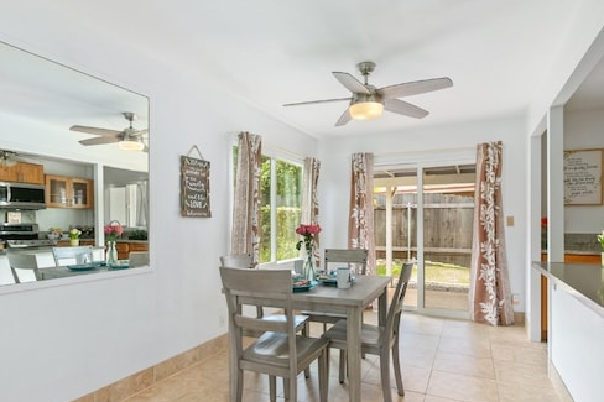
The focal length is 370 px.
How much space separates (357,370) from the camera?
1.98 meters

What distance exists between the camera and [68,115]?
90.9 inches

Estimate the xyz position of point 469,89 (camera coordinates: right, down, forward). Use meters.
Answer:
(1.56, -1.03, 3.44)

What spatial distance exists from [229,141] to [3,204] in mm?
1945

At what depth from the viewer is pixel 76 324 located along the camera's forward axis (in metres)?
2.21

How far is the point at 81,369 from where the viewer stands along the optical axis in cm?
222

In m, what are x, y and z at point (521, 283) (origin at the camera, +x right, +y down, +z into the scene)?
(2.58, 0.98, 4.23)

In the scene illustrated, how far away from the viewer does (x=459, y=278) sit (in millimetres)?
4699

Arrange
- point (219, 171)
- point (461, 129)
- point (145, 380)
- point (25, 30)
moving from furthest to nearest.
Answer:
point (461, 129) → point (219, 171) → point (145, 380) → point (25, 30)

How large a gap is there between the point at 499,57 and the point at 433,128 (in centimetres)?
197

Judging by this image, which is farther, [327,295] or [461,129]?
[461,129]

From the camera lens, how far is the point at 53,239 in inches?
86.7

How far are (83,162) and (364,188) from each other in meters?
3.49

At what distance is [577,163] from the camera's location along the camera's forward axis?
3.95 metres

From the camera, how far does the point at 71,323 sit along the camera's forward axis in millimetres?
2187

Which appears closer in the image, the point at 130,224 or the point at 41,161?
the point at 41,161

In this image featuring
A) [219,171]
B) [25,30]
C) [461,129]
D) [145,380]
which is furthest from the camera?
[461,129]

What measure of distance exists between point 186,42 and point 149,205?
1195mm

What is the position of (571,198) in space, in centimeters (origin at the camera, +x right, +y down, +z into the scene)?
(293, -2, 395)

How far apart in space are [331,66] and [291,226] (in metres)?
2.34

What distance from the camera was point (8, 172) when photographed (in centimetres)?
199

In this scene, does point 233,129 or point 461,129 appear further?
point 461,129

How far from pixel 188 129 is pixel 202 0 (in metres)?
1.24
